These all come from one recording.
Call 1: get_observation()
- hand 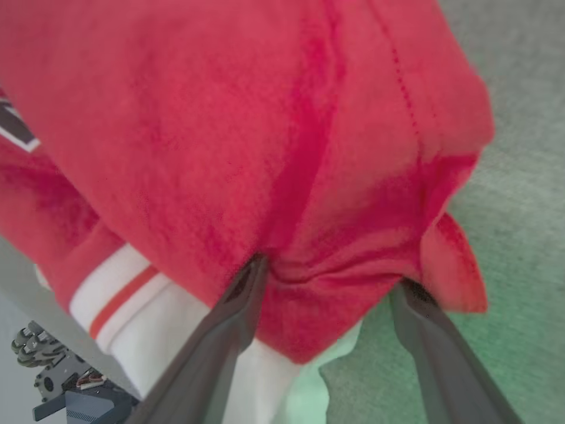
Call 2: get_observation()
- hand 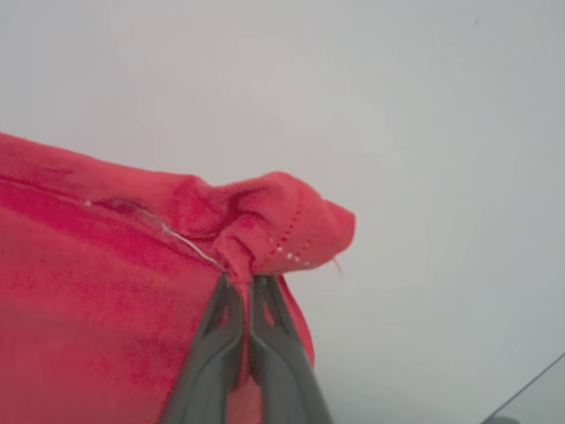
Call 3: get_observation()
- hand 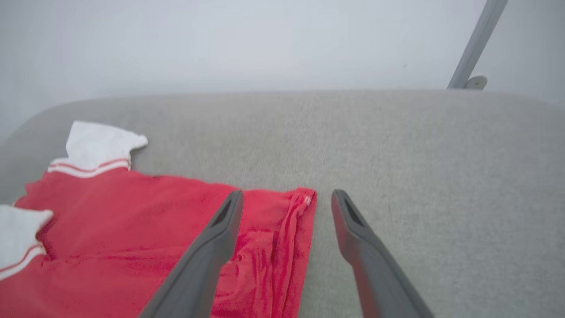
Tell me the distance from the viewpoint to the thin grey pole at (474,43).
40.8 cm.

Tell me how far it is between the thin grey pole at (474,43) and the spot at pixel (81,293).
70.6 cm.

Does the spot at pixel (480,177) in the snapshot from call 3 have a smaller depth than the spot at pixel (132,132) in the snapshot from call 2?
Yes.

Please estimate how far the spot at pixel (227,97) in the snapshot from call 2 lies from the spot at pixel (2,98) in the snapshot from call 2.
24.9 cm.

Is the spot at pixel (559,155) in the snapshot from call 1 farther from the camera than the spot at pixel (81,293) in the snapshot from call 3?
No.

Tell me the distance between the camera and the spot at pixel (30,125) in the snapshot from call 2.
35.9 cm.

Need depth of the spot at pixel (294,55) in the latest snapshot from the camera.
47.2 cm.

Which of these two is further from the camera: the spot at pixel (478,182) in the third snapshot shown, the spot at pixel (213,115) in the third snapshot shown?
The spot at pixel (213,115) in the third snapshot shown.

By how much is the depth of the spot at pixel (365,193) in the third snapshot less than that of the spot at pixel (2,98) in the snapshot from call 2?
12.5 cm.

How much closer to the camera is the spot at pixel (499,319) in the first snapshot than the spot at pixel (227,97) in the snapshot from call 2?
27.6 cm.

